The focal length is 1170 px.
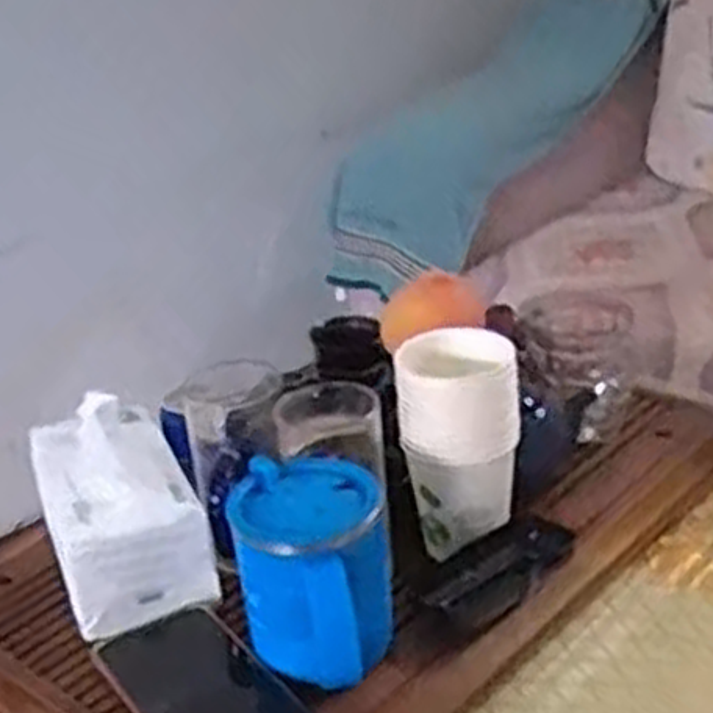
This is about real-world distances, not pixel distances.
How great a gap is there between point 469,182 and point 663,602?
883mm

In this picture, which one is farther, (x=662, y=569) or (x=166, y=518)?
(x=662, y=569)

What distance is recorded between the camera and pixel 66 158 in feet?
4.168

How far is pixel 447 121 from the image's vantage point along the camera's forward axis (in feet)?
5.428

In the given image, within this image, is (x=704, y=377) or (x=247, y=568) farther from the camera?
(x=704, y=377)

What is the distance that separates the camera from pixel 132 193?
1399 mm

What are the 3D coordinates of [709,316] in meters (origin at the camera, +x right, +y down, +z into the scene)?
(0.416, -0.047, 1.391)

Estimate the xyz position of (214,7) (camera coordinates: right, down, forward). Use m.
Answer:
(-0.151, -0.371, 1.247)

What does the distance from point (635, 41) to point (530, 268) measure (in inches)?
16.21

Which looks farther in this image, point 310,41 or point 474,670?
point 310,41

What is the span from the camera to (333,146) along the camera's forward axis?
1.603 meters

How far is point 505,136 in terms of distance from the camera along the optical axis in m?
1.643

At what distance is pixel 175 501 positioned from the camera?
69.5cm

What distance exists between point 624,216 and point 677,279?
10.15 inches

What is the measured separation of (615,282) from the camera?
1.482m

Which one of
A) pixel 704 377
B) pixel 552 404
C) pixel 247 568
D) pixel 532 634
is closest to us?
pixel 247 568

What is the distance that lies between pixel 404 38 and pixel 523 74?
0.748 feet

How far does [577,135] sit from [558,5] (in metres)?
0.204

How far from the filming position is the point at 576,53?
5.621 feet

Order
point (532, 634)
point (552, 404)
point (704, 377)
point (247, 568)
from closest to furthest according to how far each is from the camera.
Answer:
point (247, 568) < point (532, 634) < point (552, 404) < point (704, 377)

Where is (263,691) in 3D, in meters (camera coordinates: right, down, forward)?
(-0.059, 0.213, 0.734)

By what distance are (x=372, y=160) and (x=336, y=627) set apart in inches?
42.81

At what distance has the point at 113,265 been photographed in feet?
4.828
